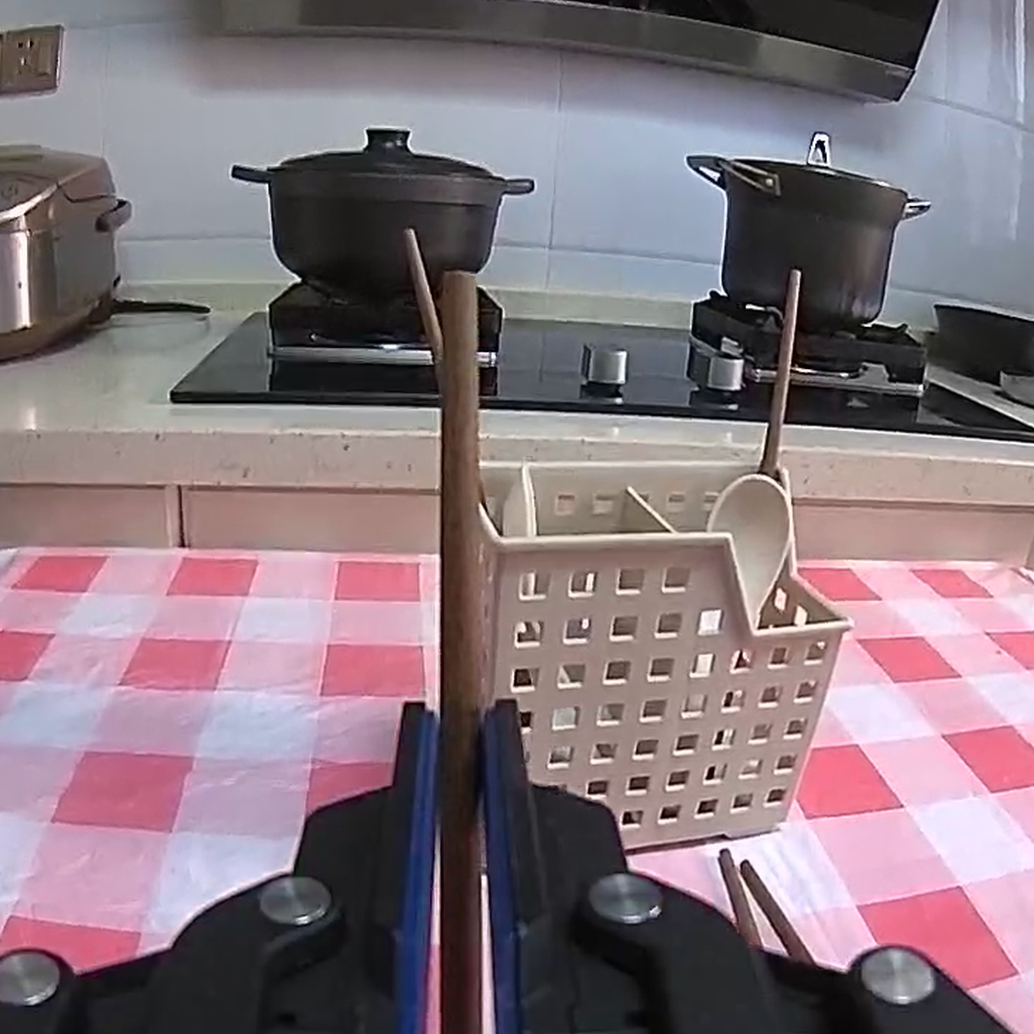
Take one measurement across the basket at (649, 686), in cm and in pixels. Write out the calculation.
Actual span ≈ 16.0 cm
Edge pixels: (662, 465), (671, 842)
Apparent span = √((671 − 662)² + (842 − 465)²) = 377 px
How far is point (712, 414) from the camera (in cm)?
68.0
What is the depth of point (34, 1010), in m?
0.057
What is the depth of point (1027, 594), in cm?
61.1
